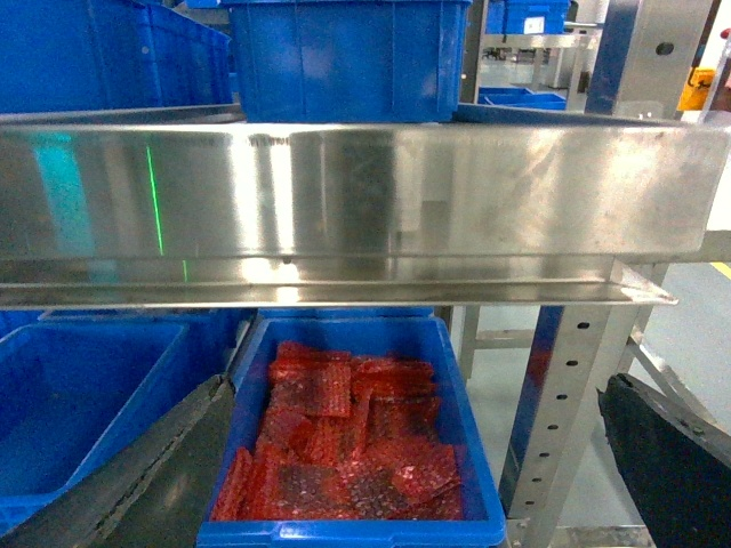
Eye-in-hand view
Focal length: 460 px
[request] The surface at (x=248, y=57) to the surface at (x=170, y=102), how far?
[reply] 18.2 centimeters
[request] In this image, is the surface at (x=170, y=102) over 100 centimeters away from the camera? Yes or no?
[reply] No
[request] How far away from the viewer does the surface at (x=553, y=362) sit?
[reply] 46.9 centimeters
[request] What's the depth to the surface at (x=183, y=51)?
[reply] 78.7 centimeters
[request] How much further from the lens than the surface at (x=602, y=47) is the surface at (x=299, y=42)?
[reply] 28.6 centimeters
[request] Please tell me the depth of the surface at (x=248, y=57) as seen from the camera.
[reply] 65.9 centimeters
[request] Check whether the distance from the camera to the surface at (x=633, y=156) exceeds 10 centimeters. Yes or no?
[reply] Yes
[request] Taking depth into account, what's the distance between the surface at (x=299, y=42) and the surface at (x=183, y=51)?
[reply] 27.0 centimeters
